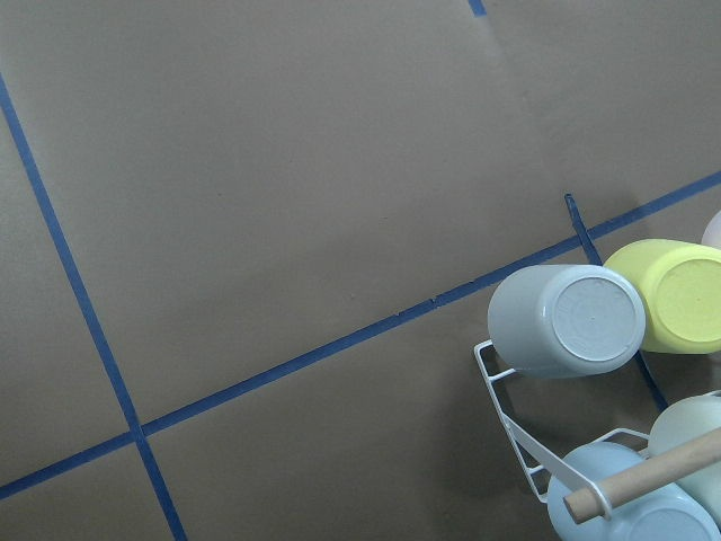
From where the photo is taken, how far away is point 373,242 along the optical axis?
436mm

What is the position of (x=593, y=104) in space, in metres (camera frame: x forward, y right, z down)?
(0.438, 0.194, -0.142)

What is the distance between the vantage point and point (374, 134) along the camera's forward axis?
0.440m

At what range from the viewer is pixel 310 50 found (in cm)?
44.5

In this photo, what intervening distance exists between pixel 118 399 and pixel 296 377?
14.9 centimetres

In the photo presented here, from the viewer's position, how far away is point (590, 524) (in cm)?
28.3

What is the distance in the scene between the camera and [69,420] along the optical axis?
1.423 ft

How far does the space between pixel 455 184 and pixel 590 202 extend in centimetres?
11.3

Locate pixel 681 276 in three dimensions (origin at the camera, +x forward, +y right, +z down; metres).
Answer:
(0.276, 0.169, 0.002)

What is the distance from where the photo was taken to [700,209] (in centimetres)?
43.2

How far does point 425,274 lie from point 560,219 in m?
0.121

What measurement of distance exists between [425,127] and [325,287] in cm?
15.8

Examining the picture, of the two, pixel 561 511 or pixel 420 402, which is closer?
pixel 561 511

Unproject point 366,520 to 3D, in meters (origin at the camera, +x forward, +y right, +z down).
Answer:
(0.425, 0.005, 0.200)

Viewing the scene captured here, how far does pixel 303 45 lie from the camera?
0.445m

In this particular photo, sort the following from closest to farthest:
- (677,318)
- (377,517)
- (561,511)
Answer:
1. (677,318)
2. (561,511)
3. (377,517)

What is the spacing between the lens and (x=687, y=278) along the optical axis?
0.903 feet

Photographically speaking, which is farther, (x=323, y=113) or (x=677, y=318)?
(x=323, y=113)

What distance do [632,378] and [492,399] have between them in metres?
0.115

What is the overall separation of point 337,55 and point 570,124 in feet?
0.670

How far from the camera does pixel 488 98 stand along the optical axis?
1.443 ft

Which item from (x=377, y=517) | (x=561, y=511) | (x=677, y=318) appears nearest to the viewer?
(x=677, y=318)

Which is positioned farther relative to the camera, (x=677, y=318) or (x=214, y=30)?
(x=214, y=30)
